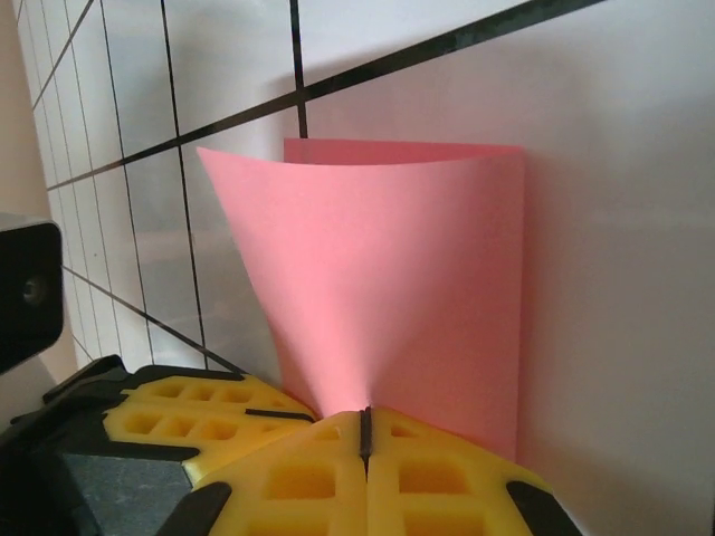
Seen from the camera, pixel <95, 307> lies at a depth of 438 millimeters.
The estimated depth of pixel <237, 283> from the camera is 174 millimeters.
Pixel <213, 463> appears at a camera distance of 114 millimeters.
